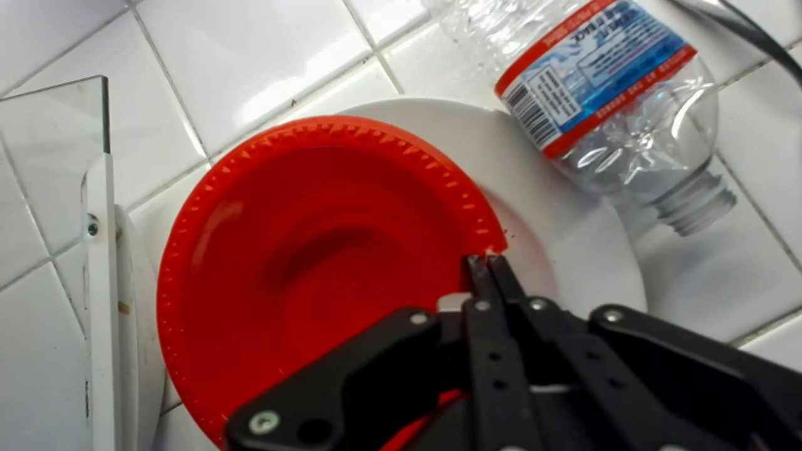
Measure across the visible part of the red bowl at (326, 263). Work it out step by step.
Physical size ≈ 14.1 cm
Opposite edges: (161, 342), (444, 156)
Size in pixels = sqrt((444 - 161)^2 + (342 - 156)^2) = 339 px
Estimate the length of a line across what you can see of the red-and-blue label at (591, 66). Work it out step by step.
Physical size ≈ 4.0 cm
Opposite edges: (560, 23), (622, 108)
Size in pixels = sqrt((622 - 560)^2 + (108 - 23)^2) = 105 px
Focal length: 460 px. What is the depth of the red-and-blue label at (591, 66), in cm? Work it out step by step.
Depth = focal length * physical size / size in pixels = 460 * 4.0 / 105 = 17.5 cm
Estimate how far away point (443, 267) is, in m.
0.210
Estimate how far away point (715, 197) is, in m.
0.180
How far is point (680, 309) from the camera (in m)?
0.211
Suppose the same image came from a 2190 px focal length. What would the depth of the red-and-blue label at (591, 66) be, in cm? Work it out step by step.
Depth = focal length * physical size / size in pixels = 2190 * 4.0 / 105 = 83.4 cm
